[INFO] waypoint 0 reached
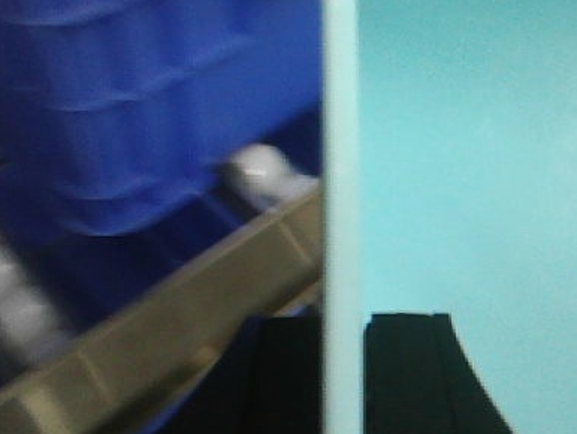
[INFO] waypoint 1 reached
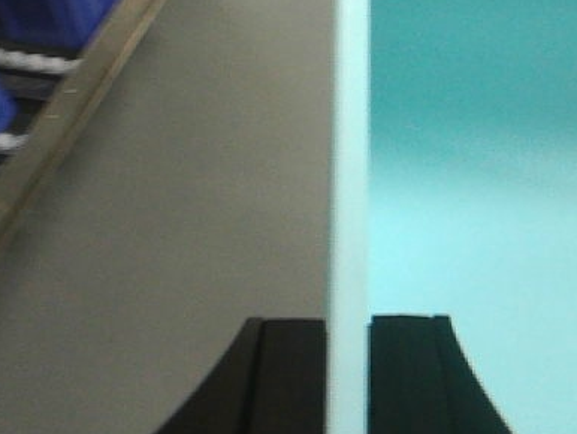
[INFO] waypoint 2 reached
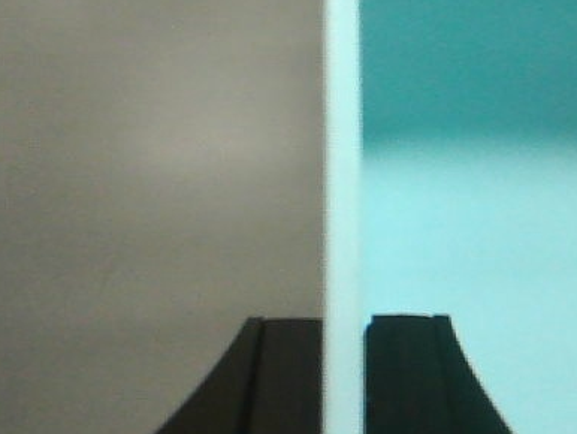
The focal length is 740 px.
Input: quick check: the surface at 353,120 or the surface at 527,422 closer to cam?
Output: the surface at 353,120
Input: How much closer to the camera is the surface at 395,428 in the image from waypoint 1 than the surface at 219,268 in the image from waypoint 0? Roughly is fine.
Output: 31 cm
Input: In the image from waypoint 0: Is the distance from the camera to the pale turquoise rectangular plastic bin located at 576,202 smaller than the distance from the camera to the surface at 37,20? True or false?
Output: true
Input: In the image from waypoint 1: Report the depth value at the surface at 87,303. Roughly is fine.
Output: 130 cm
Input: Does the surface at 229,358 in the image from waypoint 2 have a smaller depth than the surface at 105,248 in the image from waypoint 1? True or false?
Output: true
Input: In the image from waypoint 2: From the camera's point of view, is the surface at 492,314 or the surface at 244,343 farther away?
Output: the surface at 492,314
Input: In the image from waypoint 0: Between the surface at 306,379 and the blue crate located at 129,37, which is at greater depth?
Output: the blue crate located at 129,37
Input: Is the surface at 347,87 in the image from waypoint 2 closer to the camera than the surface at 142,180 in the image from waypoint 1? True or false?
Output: true
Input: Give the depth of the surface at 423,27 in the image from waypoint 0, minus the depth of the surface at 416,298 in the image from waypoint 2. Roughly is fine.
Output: -12 cm
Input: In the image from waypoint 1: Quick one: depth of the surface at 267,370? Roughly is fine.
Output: 10 cm
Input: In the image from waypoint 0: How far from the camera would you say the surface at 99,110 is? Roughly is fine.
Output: 36 cm
